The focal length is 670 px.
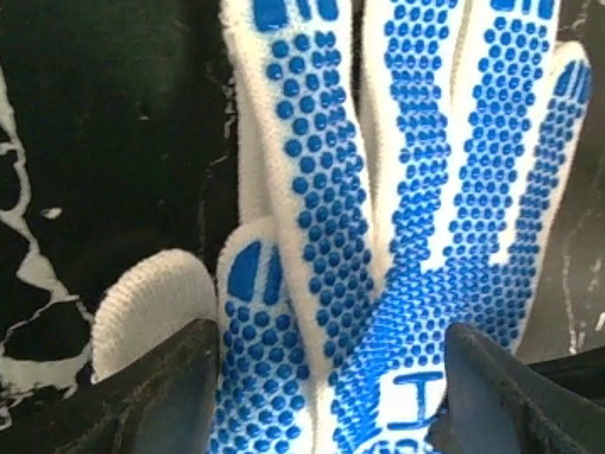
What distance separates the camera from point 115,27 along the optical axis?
0.405 ft

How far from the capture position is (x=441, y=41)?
15.5cm

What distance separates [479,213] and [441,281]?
0.021 m

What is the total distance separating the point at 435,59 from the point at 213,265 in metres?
0.070

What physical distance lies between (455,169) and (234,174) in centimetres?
5.9

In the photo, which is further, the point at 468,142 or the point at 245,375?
the point at 468,142

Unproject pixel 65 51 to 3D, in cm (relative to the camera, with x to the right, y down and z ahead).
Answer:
(-4.2, -3.1, 12.0)

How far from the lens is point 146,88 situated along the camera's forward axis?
5.12 inches

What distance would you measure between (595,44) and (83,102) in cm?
16.2

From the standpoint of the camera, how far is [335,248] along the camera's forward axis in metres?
0.141

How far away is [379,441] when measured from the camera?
0.603ft

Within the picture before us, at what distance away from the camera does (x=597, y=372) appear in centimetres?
17.9

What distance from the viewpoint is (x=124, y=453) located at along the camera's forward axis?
8.6 cm

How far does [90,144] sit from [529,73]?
0.110 meters

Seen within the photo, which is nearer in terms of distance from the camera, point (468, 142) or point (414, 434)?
point (468, 142)

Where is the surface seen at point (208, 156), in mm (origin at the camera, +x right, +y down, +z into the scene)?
(-20, -15, 142)

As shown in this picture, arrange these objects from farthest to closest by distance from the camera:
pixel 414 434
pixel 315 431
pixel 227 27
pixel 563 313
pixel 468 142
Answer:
pixel 563 313, pixel 414 434, pixel 468 142, pixel 315 431, pixel 227 27

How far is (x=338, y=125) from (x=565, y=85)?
82mm

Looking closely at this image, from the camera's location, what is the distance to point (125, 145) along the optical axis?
0.430ft

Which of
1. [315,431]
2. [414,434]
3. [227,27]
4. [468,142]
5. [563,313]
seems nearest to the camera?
[227,27]

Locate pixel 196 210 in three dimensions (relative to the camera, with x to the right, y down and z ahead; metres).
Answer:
(-0.022, -0.004, 0.144)

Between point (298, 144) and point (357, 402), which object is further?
point (357, 402)

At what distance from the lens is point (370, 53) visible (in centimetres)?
14.5
